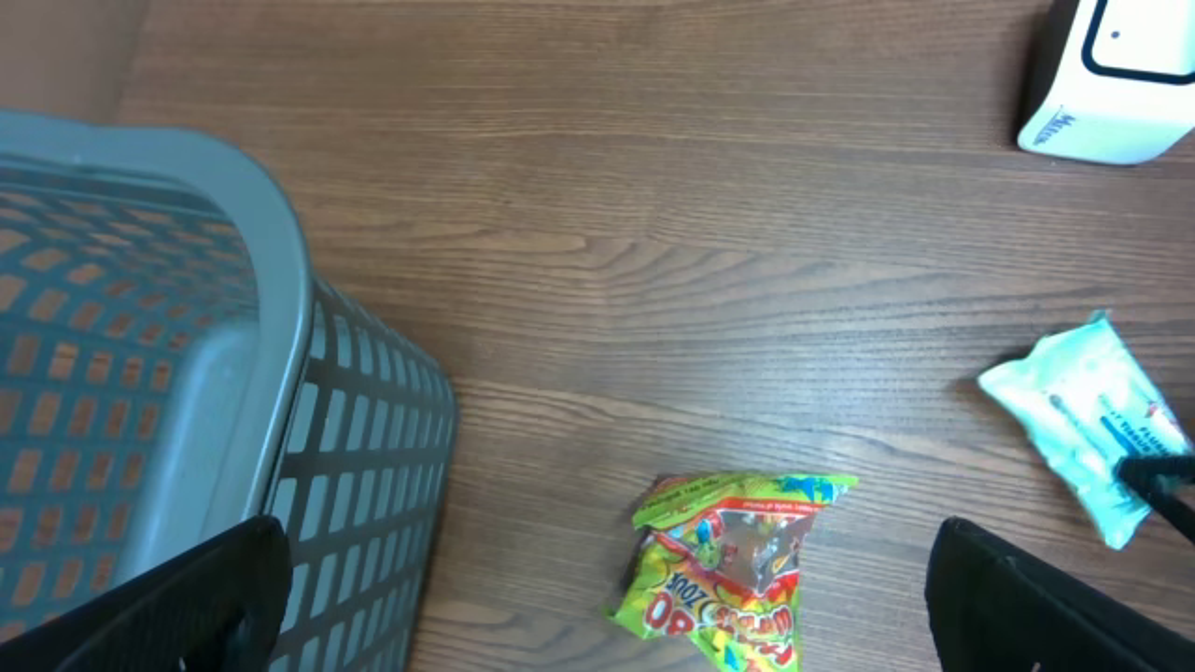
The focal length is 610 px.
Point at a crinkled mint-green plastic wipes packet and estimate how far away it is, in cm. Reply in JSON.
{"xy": [1076, 391], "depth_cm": 37.4}
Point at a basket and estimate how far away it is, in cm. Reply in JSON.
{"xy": [217, 400], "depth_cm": 48.6}
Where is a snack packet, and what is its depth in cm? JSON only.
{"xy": [712, 594], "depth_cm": 38.6}
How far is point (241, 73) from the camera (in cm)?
56.5
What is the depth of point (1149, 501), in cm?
34.3
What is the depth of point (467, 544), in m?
0.454
